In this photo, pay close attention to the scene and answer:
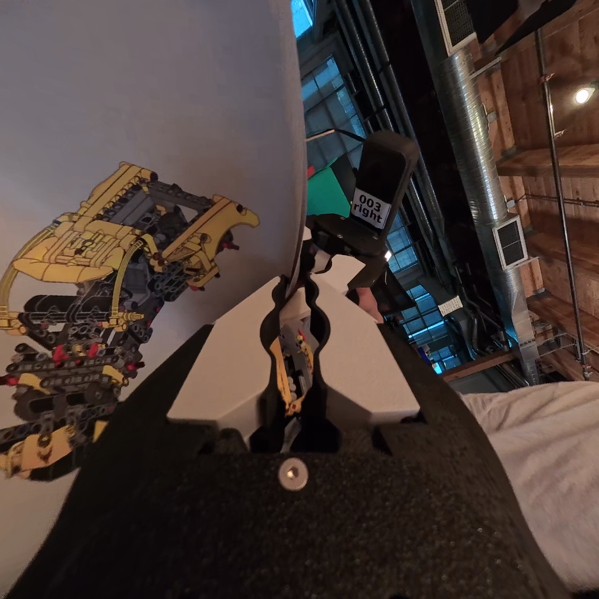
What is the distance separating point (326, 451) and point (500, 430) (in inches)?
10.87

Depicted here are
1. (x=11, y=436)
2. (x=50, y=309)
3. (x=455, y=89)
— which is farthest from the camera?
(x=455, y=89)

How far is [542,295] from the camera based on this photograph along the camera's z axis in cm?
436.8

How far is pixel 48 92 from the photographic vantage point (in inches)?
4.48

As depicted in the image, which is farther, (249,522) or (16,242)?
(16,242)

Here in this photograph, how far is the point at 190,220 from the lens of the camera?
0.465ft

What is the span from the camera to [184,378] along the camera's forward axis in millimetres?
73

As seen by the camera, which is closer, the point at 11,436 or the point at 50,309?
the point at 11,436

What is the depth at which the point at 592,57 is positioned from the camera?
7.373 ft

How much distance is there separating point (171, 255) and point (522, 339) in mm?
5563

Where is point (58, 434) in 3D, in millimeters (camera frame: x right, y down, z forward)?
(-95, 53, 99)

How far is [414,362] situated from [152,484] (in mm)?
74

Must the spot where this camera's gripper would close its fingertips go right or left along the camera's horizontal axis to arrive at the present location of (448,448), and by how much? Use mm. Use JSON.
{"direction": "right", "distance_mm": 34}

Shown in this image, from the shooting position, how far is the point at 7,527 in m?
0.077

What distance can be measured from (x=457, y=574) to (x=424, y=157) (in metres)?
5.347

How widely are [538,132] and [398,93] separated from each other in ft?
8.116

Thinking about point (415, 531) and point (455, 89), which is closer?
point (415, 531)

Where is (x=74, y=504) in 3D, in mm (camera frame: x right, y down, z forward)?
(-44, 40, 49)

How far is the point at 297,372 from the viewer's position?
0.271 m

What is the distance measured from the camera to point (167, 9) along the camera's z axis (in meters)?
0.097

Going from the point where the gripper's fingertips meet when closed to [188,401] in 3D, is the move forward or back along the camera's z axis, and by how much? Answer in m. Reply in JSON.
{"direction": "back", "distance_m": 0.085}

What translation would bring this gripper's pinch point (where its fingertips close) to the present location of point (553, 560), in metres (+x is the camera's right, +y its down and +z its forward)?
(0.227, 0.249, 0.073)

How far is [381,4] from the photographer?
12.831 feet

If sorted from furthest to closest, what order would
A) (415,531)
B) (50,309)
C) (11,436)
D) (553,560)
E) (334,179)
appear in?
(334,179), (553,560), (50,309), (11,436), (415,531)

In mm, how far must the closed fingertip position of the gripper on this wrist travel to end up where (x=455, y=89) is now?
3896

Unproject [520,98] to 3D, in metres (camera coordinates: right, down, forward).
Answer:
(2.693, -2.457, 3.066)

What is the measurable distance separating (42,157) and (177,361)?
0.451 feet
